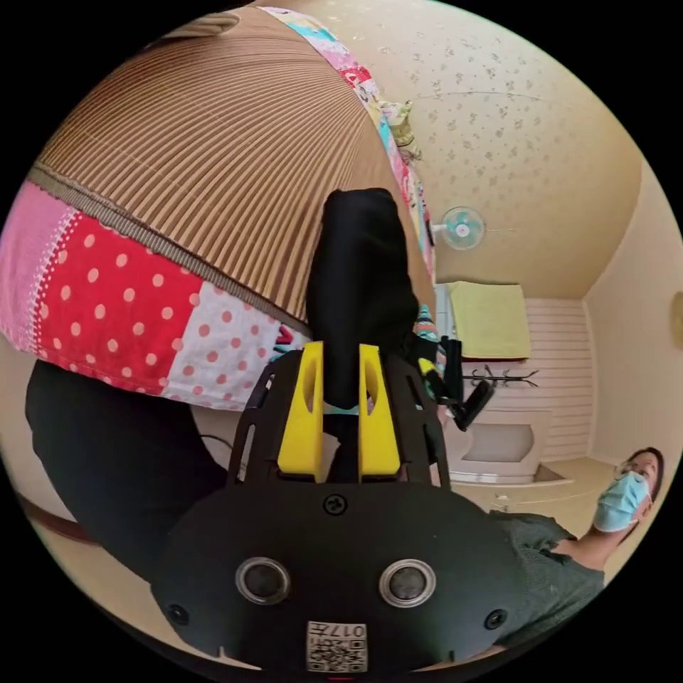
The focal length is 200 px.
The z-distance from the camera to the spot at (480, 304) is 8.0 feet.
The direct distance between the spot at (233, 388) and the spot at (482, 268) works out to 10.3 feet.
Of the spot at (477, 358) and the spot at (168, 373), the one in front from the camera's view is the spot at (168, 373).
